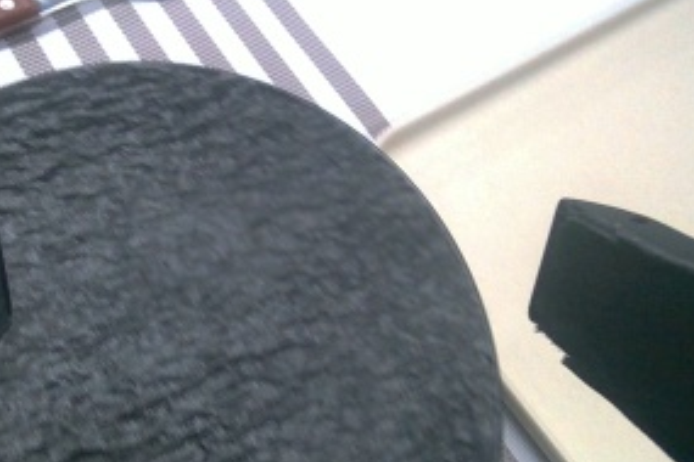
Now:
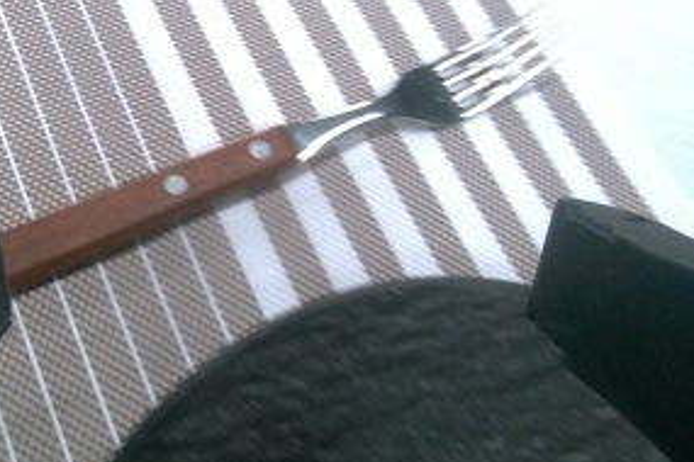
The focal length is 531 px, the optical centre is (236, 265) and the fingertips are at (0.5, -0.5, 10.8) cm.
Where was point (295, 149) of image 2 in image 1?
[37, 6]
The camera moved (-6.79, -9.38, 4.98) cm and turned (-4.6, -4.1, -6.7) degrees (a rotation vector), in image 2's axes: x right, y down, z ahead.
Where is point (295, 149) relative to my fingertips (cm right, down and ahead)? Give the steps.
Match in image 1: (37, 6)
Lens distortion: small
Without the rotation = (37, 6) rotated by (4.6, 4.1, 6.7) degrees = (106, -63)
Shift in y = -63 - 149 = -212 px
Pixels from centre = -63 - 265 = -328 px
Depth = (focal length · move down - pixels from centre · move ahead) / shift = (531 · (-9.38) - (-328) · 4.98) / (-212) = (-4980.78 - (-1633.44)) / (-212) = -3347.34 / (-212) = 15.8 cm
Right of the camera = (x - centre x) · depth / focal length = (295 - 236) · 15.8 / 531 = 1.8 cm
Down from the camera = (y - centre y) · depth / focal length = (149 - 265) · 15.8 / 531 = -3.5 cm
Offset = (right, down, depth) - fingertips = (1.8, -3.5, 15.8) - (0.5, -0.5, 10.8) = (1.3, -3.0, 5.0) cm
Between the fingers? no
